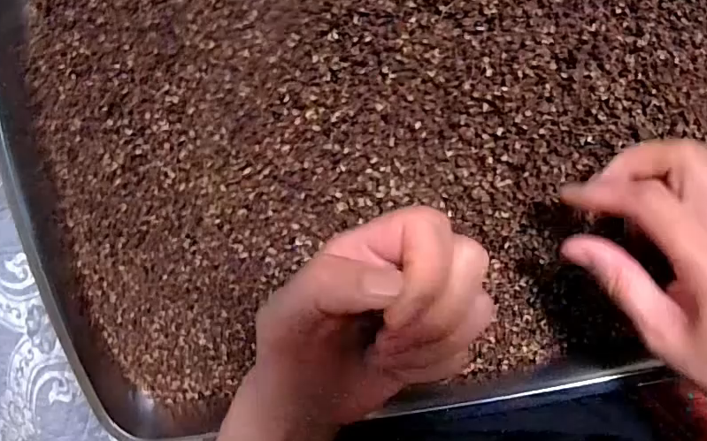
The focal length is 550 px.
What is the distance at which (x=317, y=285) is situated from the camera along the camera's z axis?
0.661 feet

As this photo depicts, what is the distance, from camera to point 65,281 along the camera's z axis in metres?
0.375

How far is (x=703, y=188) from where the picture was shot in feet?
0.699

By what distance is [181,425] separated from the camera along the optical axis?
409 millimetres

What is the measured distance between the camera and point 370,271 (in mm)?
210

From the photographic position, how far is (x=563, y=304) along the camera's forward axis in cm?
34.1

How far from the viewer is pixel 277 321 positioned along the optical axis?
0.706 feet

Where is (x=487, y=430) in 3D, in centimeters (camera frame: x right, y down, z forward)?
(8.4, 13.5, 32.5)

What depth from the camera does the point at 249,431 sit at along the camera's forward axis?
10.74 inches

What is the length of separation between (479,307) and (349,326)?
55 mm

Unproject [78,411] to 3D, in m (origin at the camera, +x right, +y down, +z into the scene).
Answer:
(-0.318, 0.196, 0.528)

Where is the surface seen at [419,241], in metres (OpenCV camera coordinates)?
(0.026, 0.008, 0.210)

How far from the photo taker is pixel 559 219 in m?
0.311
